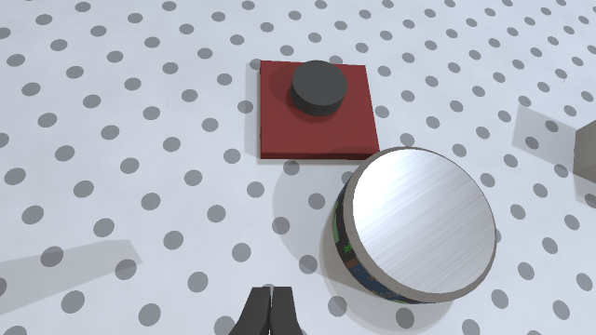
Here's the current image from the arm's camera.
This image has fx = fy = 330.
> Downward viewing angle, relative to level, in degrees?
Approx. 65°.
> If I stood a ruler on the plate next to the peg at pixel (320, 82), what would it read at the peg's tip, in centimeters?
Approx. 1.3 cm.
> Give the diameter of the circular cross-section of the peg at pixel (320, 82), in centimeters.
Approx. 3.7 cm.
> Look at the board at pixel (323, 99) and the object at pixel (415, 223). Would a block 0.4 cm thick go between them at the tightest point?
Yes.
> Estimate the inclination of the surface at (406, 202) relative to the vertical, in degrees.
Approx. 90°.
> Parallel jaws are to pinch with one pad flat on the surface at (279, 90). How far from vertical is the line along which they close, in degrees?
Approx. 0°.
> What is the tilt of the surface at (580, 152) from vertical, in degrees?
Approx. 0°.
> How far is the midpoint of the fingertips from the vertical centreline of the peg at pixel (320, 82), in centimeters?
Approx. 13.7 cm.
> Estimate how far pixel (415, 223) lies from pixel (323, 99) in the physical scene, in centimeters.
Approx. 9.4 cm.
